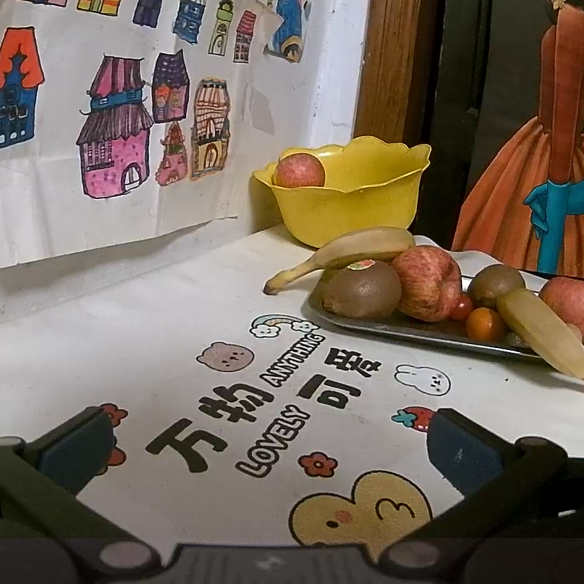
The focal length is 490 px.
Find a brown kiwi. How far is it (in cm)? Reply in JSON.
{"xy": [366, 289], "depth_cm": 37.0}
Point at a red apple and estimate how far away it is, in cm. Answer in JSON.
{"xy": [300, 169], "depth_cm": 58.9}
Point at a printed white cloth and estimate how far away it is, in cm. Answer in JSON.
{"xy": [264, 427], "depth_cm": 25.1}
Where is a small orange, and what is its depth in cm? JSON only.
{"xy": [484, 325], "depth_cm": 36.9}
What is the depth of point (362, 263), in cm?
38.5
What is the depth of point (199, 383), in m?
0.283
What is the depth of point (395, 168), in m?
0.645
